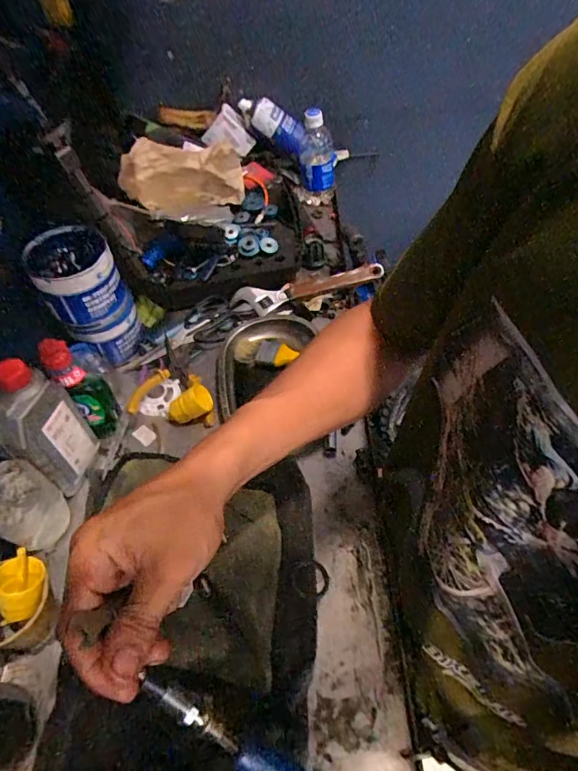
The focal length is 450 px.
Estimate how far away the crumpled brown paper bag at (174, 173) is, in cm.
75.5
